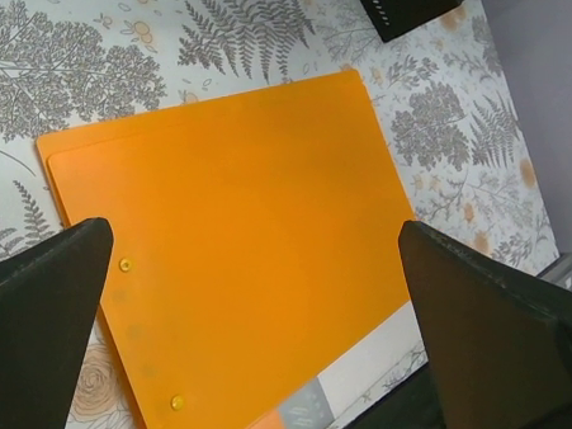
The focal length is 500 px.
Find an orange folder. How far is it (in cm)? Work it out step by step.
Pixel: (256, 206)
Endpoints: (196, 104), (300, 387)
Size in the image = √((300 − 196)² + (387 − 104)²) = 302 px
Real size ≈ 21.3 cm
Depth = focal length × real size ÷ size in the image = 500 × 21.3 ÷ 302 = 35.3 cm
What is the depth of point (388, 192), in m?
0.468
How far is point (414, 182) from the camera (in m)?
0.505
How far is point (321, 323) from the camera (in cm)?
37.4
